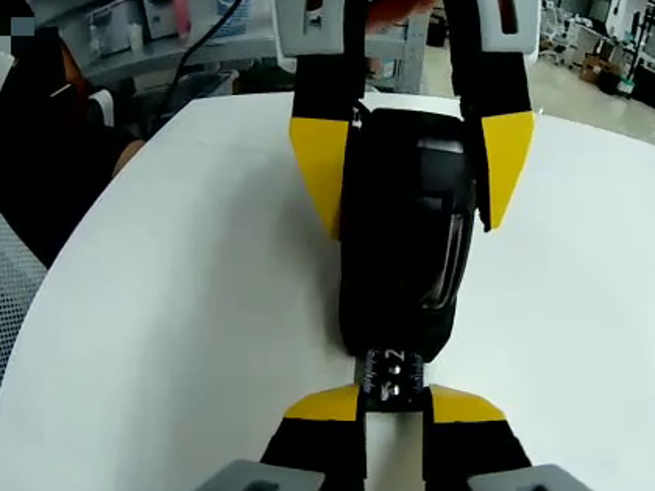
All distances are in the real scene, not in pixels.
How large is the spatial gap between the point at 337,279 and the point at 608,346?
153 millimetres

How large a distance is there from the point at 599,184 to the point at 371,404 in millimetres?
268

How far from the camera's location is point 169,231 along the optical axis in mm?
209

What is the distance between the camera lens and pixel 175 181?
0.25 metres

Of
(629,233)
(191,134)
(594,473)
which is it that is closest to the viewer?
(594,473)

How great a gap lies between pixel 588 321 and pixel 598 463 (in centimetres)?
8.1

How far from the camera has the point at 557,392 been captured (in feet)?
0.37

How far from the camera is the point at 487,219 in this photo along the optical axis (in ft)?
0.39

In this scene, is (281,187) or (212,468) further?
(281,187)

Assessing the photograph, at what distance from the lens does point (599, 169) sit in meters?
0.23

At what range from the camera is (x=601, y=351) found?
120 mm

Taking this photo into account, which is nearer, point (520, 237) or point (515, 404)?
point (515, 404)

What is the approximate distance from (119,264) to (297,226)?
0.13 meters

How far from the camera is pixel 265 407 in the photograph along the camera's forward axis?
0.13 metres

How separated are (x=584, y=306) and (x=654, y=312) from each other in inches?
2.36

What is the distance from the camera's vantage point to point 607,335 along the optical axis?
0.410ft

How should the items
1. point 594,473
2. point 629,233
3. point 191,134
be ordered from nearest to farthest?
point 594,473
point 629,233
point 191,134

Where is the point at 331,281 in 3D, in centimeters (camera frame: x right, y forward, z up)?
(0.2, 17.1, -1.9)

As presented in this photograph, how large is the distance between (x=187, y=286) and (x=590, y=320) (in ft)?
0.74

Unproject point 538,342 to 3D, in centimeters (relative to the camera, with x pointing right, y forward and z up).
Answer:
(10.0, 13.2, -4.9)

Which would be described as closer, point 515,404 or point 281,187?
point 515,404

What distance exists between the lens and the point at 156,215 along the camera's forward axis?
0.22 m

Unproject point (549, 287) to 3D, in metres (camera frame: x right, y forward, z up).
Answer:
(0.122, 0.152, -0.025)
